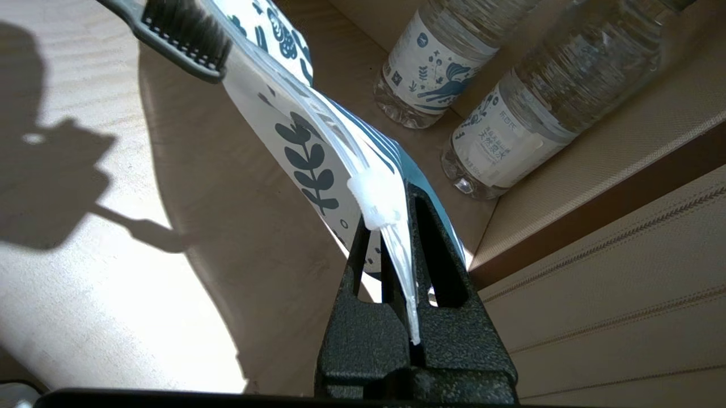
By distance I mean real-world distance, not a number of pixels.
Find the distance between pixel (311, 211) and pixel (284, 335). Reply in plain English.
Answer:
The segment joining pixel (311, 211) and pixel (284, 335) has a length of 7.9 centimeters.
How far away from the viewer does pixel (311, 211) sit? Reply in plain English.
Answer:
In camera coordinates, pixel (311, 211) has a depth of 23.4 centimeters.
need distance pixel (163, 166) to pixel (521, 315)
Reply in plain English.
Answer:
The distance of pixel (163, 166) from pixel (521, 315) is about 60.8 centimeters.
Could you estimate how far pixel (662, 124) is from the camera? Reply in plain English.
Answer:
The camera depth at pixel (662, 124) is 18.6 centimeters.
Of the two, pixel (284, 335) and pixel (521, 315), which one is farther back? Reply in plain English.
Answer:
As for pixel (284, 335) and pixel (521, 315), the farther away is pixel (521, 315).
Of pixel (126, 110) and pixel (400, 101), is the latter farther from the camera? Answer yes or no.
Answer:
yes
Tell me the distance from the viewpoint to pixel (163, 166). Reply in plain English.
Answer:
Pixel (163, 166) lies at roughly 20.5 centimeters from the camera.
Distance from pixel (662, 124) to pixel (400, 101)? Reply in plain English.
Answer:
In the real scene, pixel (400, 101) and pixel (662, 124) are separated by 17.8 centimeters, point to point.
